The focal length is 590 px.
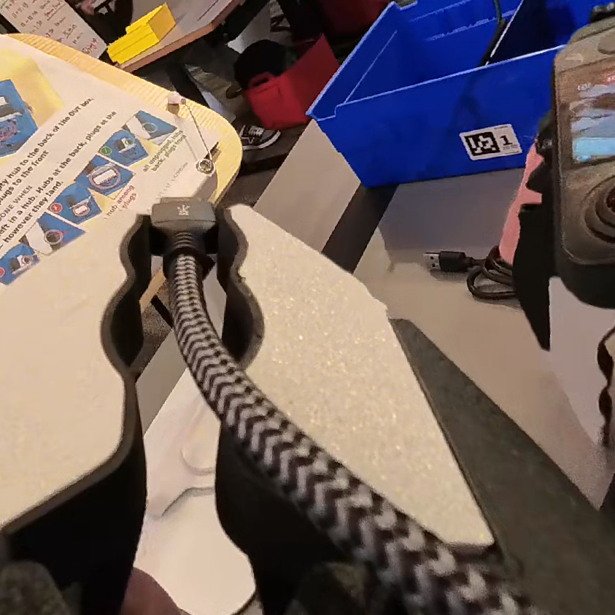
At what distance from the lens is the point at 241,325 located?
9.7 centimetres

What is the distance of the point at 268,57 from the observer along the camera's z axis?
287.6 centimetres

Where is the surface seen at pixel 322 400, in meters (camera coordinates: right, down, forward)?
(0.001, 0.012, 0.082)

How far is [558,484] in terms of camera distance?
7.8 cm

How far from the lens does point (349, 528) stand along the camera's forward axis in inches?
2.66

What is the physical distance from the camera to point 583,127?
202 mm

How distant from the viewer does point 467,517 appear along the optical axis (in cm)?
7.2

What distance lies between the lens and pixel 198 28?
2.203 metres

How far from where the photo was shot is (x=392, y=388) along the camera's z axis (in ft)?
0.283

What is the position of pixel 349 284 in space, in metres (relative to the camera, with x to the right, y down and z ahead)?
(0.006, -0.005, 0.105)

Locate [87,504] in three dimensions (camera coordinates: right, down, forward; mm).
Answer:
(-26, 22, 66)

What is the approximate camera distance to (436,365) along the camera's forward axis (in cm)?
9.1
